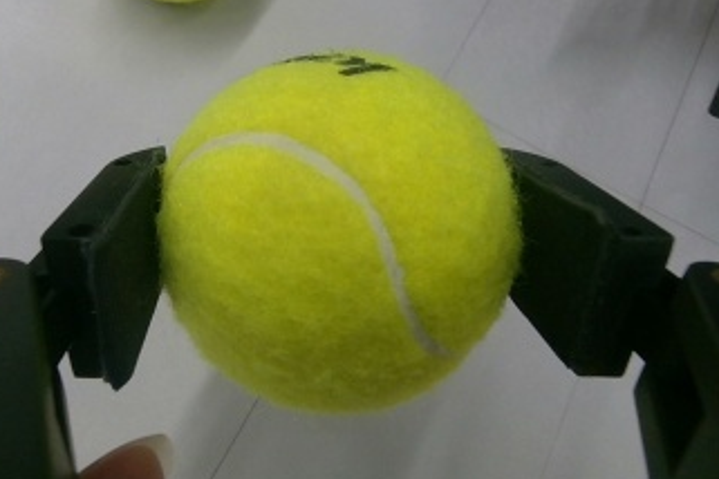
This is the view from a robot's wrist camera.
Tell me the distance from the camera to the tennis ball @ (339,224). No need to be exact. about 77 mm
To pick up the tennis ball @ (339,224), how wide is it across? No need to be exact. about 68 mm
